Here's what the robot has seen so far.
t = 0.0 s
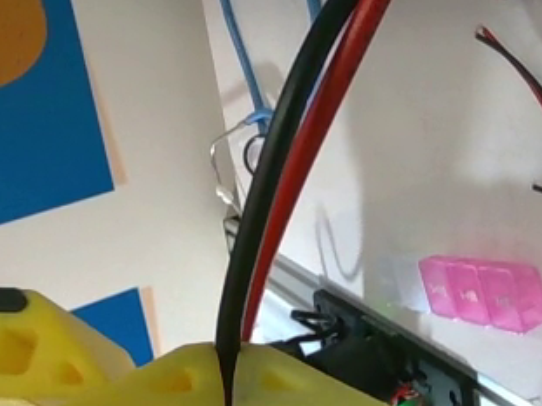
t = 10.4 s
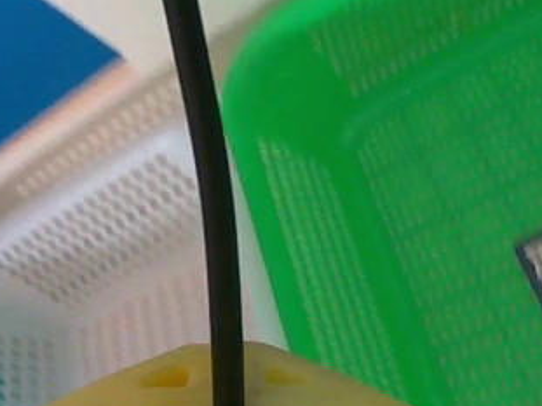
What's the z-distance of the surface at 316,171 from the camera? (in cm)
about 44.0 cm
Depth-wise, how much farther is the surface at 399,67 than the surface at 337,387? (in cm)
about 35.7 cm
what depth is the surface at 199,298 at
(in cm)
about 48.7 cm
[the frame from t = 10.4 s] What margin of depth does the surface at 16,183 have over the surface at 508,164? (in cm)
about 9.7 cm
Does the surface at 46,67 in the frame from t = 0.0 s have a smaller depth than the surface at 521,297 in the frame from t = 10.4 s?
nope
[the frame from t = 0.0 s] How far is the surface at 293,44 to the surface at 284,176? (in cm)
about 51.6 cm
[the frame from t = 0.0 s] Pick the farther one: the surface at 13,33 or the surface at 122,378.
the surface at 13,33
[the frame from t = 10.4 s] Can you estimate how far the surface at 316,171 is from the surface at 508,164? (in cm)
about 11.3 cm
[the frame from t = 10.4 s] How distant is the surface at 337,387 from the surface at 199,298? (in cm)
about 41.3 cm
